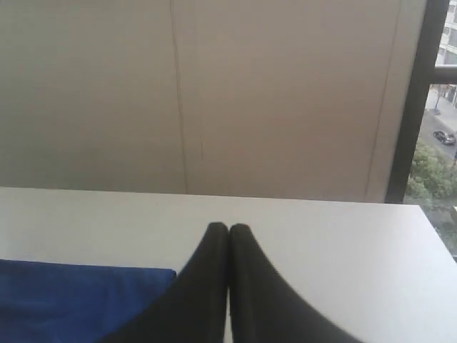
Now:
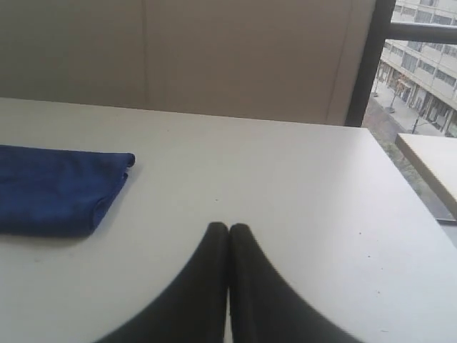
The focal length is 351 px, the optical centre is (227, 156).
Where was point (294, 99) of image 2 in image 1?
[334, 163]
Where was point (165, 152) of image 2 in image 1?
hidden
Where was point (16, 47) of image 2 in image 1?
[60, 135]
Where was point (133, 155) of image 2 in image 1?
[174, 272]
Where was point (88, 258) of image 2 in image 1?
out of view
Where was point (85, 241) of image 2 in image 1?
out of view
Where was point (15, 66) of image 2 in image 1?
[59, 152]
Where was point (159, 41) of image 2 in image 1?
[193, 119]
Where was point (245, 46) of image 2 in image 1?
[280, 116]
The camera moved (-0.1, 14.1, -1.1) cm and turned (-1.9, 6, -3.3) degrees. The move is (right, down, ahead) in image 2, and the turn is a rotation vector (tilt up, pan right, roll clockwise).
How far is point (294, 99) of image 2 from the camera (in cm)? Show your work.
Same point in image 1: (334, 163)
Lens distortion: small
Without the rotation = (334, 163) rotated by (1.9, -6, 3.3) degrees = (295, 156)
Shift in y = 156 - 99 = 57 px
Pixels from centre = 156 - 156 = 0 px
Depth = (focal length * move down - pixels from centre * move ahead) / shift = (351 * 14.1 - 0 * (-1.1)) / 57 = (4949.1 - 0) / 57 = 4949.1 / 57 = 86.8 cm
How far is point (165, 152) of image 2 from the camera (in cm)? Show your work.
Same point in image 1: hidden, so can't triangulate
Depth by eye ~ 56.6 cm
